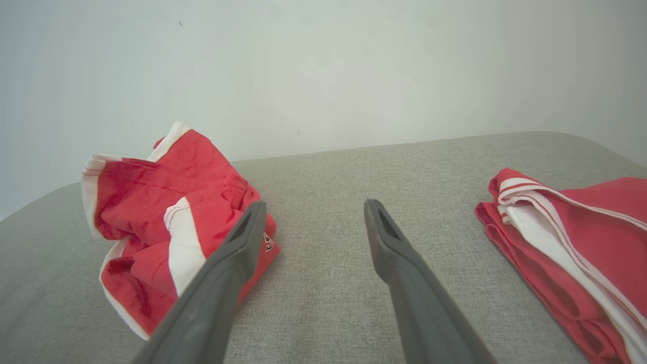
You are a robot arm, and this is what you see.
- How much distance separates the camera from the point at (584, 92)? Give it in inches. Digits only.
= 18.2
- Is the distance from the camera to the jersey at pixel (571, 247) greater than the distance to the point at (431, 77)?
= nope
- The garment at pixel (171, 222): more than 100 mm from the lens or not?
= yep
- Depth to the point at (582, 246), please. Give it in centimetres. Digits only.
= 16.7
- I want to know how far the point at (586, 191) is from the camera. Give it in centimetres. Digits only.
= 19.5
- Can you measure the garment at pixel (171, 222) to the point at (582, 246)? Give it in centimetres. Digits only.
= 29.8
